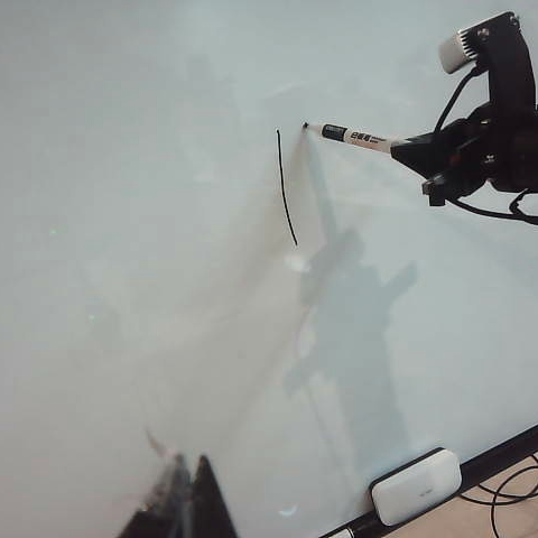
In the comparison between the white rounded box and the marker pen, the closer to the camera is the marker pen.
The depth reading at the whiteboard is 50.4 centimetres.
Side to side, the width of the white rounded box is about 6.6 centimetres.
